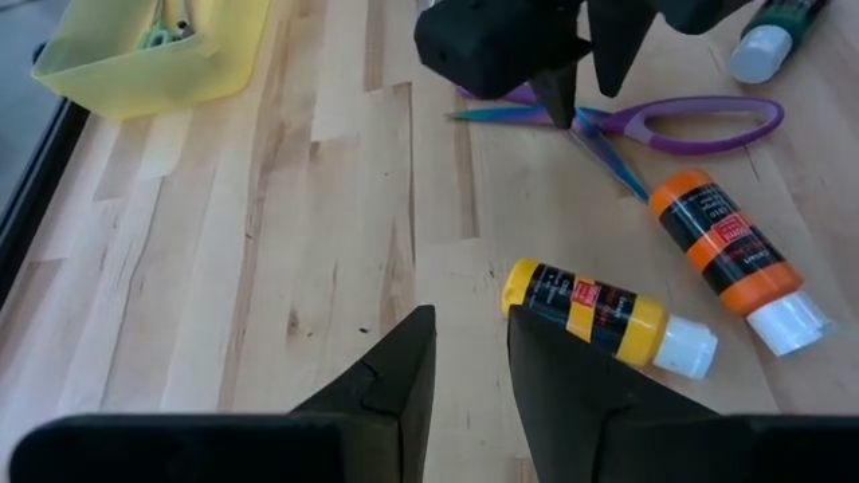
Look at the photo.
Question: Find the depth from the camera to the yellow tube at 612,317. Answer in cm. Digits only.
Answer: 20.5

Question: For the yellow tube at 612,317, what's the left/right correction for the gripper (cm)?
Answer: right: 7.4

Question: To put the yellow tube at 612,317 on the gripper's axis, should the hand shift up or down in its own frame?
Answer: down

